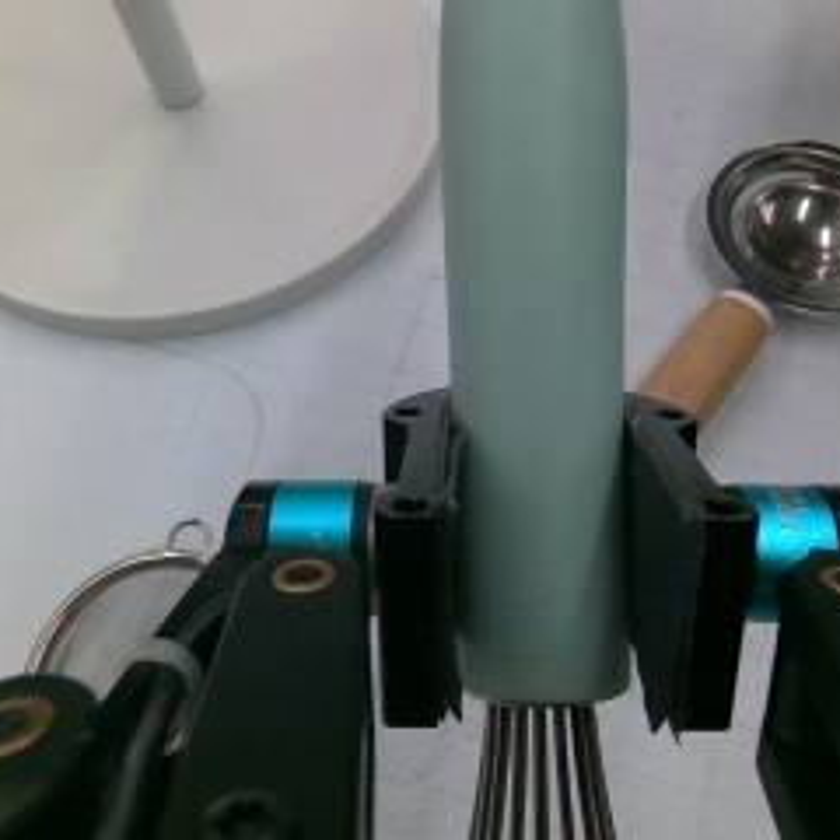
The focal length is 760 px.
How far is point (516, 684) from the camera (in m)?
0.091
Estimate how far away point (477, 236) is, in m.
0.089
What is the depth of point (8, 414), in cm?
24.7
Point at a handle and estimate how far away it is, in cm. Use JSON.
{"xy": [701, 365], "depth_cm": 23.0}
